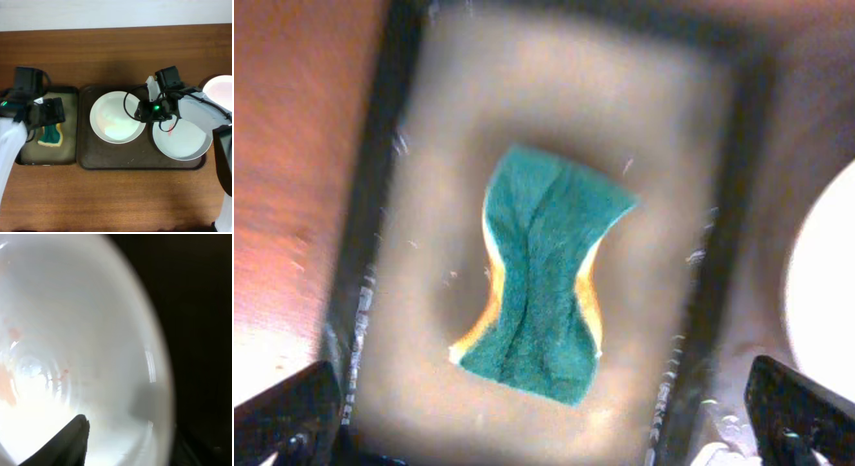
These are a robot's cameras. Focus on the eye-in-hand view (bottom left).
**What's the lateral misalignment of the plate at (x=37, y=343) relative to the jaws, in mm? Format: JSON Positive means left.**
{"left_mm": 53}

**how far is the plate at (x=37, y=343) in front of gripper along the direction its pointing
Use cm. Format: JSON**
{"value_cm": 4.3}

